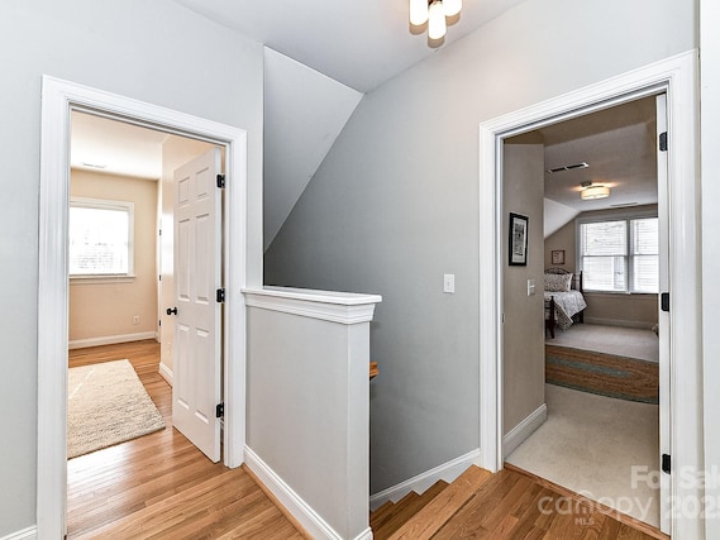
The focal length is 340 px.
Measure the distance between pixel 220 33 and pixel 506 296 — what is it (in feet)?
8.41

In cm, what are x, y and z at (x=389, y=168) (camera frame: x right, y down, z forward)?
(23, -81, 269)

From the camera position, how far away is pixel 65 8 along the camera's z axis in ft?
5.19

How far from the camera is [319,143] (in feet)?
10.6

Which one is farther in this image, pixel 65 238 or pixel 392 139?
pixel 392 139

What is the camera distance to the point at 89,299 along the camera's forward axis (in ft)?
16.5

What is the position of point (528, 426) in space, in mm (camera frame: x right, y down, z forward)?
(1289, 1202, 2593)

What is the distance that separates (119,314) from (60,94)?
473 centimetres

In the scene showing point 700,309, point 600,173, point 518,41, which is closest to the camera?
point 700,309

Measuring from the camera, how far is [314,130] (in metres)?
3.11

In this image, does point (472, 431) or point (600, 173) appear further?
point (600, 173)

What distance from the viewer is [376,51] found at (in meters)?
2.35

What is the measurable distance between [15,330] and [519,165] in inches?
125

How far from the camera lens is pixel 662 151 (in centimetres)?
154

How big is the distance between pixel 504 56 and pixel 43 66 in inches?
92.6

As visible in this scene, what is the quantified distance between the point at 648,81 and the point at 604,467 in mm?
2216

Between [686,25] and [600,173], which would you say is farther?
[600,173]

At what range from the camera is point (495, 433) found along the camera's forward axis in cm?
203

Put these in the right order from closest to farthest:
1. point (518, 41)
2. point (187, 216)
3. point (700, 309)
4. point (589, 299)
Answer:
point (700, 309) → point (518, 41) → point (187, 216) → point (589, 299)

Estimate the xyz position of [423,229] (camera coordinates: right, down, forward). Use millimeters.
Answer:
(455, -292, 2426)

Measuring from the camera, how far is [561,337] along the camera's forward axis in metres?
6.07

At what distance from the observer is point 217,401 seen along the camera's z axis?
2.20 m

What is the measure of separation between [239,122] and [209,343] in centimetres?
148
